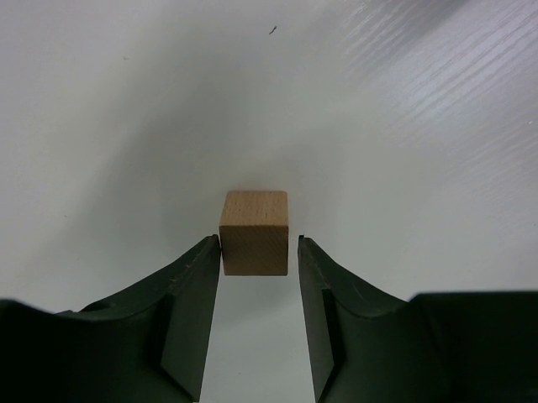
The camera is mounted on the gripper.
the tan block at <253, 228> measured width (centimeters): 3
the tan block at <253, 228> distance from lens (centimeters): 14
